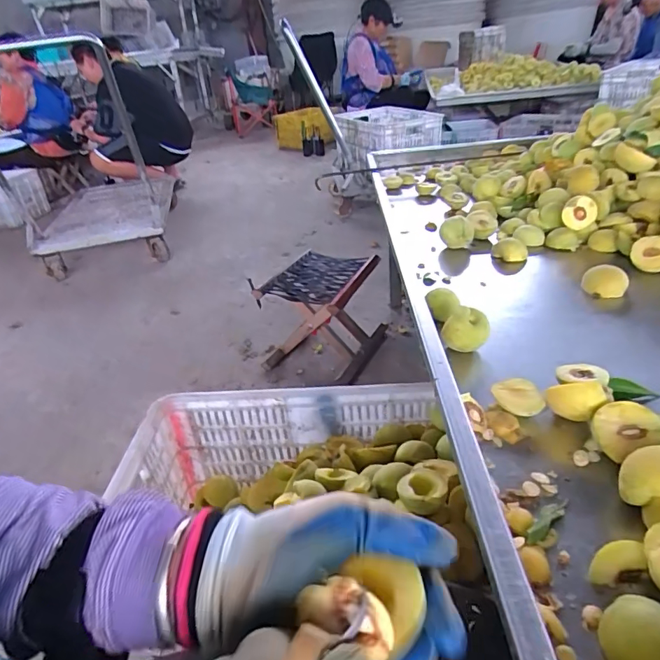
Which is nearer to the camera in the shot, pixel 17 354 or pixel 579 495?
pixel 579 495

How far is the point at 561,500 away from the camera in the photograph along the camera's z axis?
418 mm

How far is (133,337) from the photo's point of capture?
144.3 cm

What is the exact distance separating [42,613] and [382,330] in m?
1.097

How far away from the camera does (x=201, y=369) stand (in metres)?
1.325

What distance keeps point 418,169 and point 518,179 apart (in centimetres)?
35.3

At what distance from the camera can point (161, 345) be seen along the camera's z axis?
4.637ft

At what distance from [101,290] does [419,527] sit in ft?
5.679

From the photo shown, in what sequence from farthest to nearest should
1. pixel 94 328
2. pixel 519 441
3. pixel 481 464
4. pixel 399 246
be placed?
pixel 94 328 > pixel 399 246 > pixel 519 441 > pixel 481 464

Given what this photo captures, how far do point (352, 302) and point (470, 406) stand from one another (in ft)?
3.131

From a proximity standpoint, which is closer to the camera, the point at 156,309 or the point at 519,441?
the point at 519,441

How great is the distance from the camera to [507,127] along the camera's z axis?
97.47 inches

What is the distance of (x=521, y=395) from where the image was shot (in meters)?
0.502

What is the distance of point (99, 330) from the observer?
4.841 feet

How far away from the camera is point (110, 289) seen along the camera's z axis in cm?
170.9

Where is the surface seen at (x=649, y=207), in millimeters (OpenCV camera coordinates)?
(536, -207, 800)

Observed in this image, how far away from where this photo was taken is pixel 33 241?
5.776 ft

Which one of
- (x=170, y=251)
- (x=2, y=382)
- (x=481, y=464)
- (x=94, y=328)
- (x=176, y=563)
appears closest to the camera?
(x=176, y=563)

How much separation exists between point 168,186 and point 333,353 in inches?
65.18

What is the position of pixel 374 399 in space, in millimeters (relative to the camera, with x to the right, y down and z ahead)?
(67, 104, 721)

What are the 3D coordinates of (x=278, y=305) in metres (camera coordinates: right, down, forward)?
(-0.164, -0.080, 1.508)

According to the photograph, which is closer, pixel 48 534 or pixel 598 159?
pixel 48 534

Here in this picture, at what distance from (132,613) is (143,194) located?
2162 millimetres
